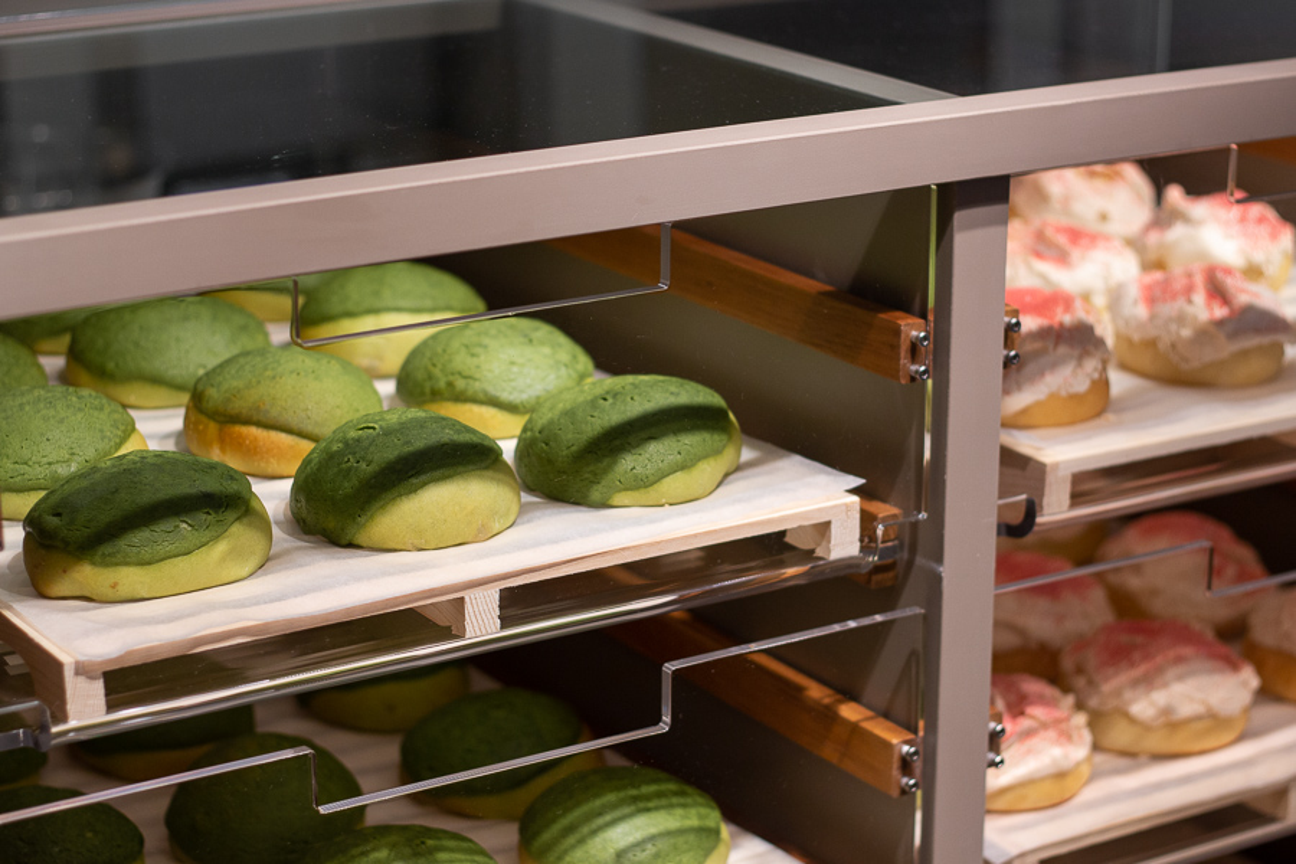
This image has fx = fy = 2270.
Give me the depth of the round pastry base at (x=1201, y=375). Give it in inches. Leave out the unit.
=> 46.2
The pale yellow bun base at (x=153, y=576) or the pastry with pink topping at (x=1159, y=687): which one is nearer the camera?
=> pale yellow bun base
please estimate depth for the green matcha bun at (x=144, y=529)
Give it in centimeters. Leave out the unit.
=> 89.6
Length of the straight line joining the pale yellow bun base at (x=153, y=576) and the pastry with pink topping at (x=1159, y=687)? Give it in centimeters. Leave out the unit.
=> 54.8
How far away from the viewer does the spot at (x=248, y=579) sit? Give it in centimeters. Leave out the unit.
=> 91.6
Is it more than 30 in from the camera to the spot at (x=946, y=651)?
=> yes
